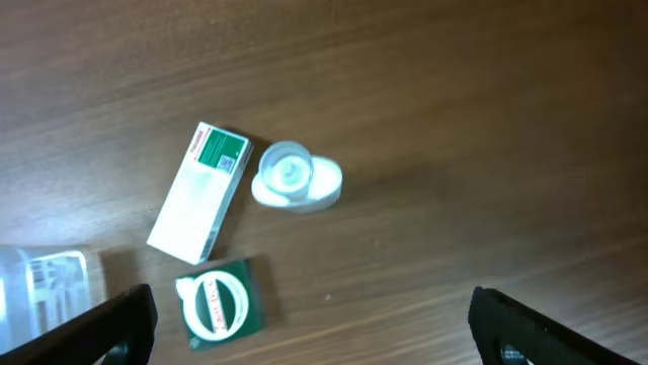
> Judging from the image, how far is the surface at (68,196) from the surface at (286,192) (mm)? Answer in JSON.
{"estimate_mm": 272}
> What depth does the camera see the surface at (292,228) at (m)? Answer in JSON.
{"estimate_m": 0.31}
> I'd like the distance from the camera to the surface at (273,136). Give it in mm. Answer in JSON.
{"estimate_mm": 323}
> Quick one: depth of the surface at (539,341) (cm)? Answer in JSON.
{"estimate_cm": 7}
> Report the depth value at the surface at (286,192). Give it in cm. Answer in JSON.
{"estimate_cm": 18}
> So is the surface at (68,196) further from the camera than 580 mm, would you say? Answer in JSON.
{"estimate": false}
